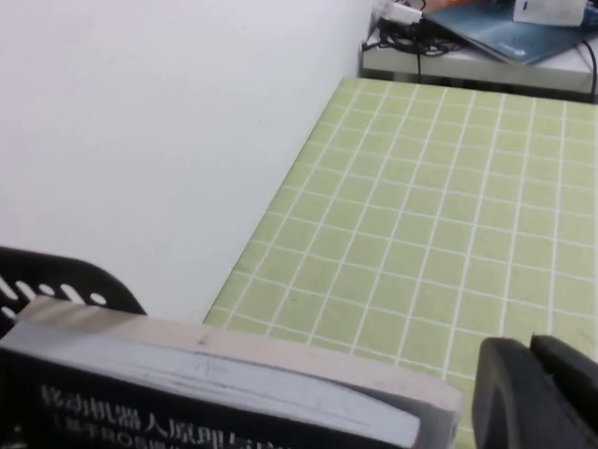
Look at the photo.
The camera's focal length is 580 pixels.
For the point at (556, 409) and the point at (543, 68), whose distance to the camera is larger?
The point at (543, 68) is deeper.
Along the viewing direction, how far away is the point at (350, 240) (cm)?
Close to 67.3 cm.
i need the depth for the point at (585, 70)
Report lengths in cm.
Roughly 86.7 cm.
What distance is there between the point at (585, 70) and the point at (348, 243) (cm)?
48.2 cm or so.
